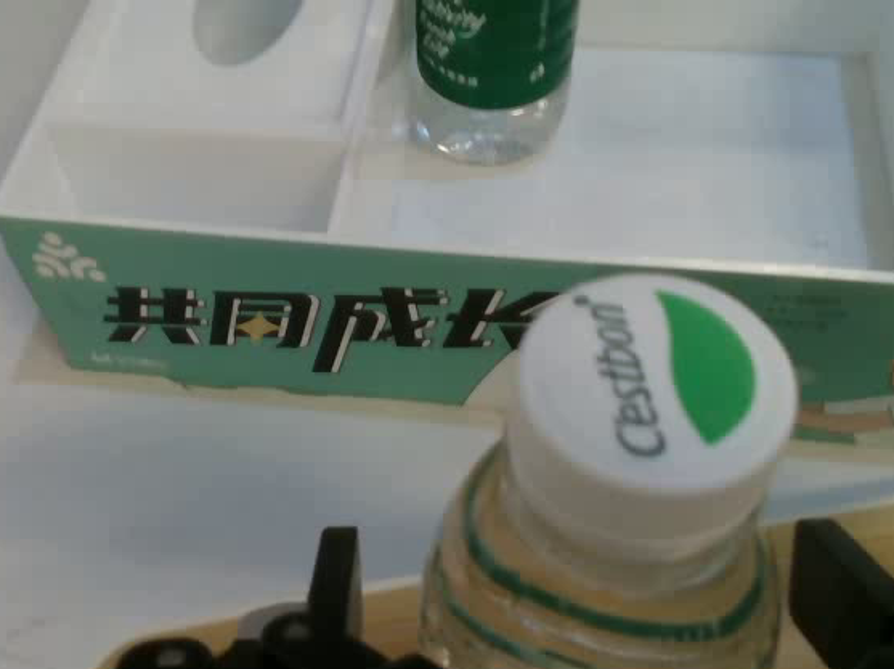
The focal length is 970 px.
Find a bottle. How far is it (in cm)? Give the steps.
Location: (493, 60)
Edges: (413, 82), (568, 82)
Size in the image = 568 - 413 = 155 px
Actual size ≈ 6.0 cm
Depth = focal length * actual size / size in the image = 970 * 6.0 / 155 = 37.5 cm
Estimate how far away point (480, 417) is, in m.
0.339
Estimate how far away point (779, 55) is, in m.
0.425
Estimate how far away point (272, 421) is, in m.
0.343
